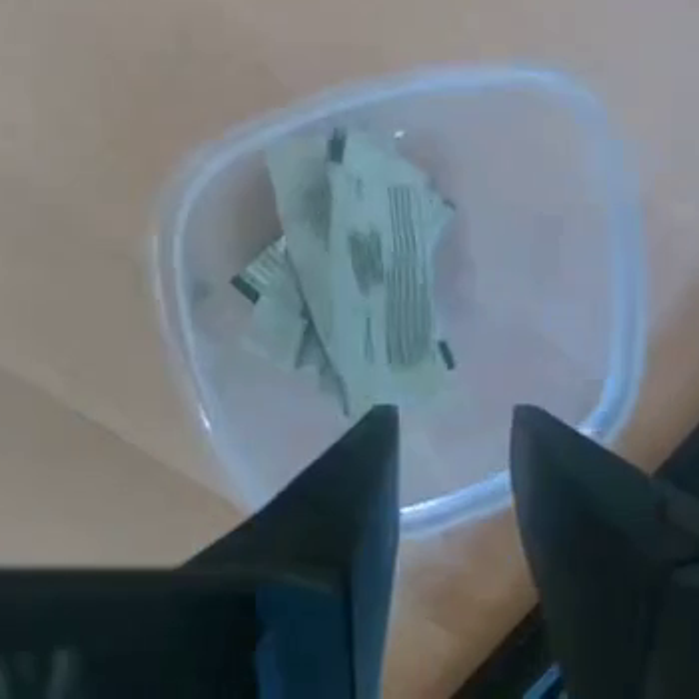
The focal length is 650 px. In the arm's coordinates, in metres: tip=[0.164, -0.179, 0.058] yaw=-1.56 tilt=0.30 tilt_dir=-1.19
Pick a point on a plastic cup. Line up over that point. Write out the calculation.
Plastic cup: at (500, 128)
Spot straight below the gripper: (374, 369)
Error right in the image ≈ 0.037 m
Error up in the image ≈ 0.056 m
Image right, in the arm's axes = (cos(yaw), sin(yaw)) = (cos(-1.56), sin(-1.56)) = (0.011, -1.000)
Image up, in the arm's axes = (-sin(yaw), cos(yaw)) = (1.000, 0.011)
Move = error right × image right + error up × image up = 0.037 × (0.011, -1.000) + 0.056 × (1.000, 0.011) = (0.056, -0.036) m
Goal = tip + move = (0.164, -0.179) + (0.056, -0.036) = (0.220, -0.215) m
Length of the move = √(0.056² + (-0.036)²) = 0.067 m
Lined up before moving (within 0.02 m)? 0.067 ≥ 0.02, so no
